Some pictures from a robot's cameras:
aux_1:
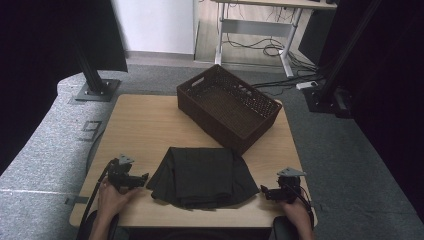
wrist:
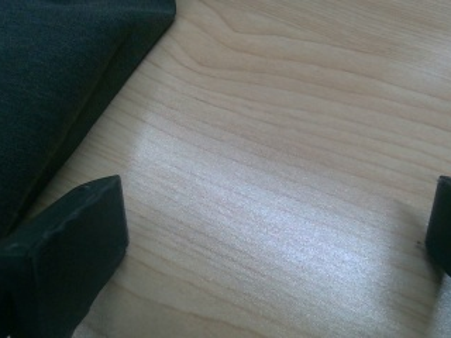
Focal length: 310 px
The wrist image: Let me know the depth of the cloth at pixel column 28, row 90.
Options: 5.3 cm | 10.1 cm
10.1 cm
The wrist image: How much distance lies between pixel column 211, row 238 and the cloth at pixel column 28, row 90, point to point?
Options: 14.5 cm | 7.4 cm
7.4 cm
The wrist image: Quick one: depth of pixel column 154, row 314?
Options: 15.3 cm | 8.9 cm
8.9 cm
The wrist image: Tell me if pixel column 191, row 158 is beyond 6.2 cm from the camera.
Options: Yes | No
Yes
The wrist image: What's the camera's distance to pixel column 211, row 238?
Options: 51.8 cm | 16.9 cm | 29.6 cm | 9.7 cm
9.7 cm
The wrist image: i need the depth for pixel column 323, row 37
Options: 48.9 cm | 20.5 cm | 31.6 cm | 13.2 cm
13.2 cm
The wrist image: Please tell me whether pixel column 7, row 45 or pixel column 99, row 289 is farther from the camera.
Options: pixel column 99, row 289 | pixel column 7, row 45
pixel column 7, row 45
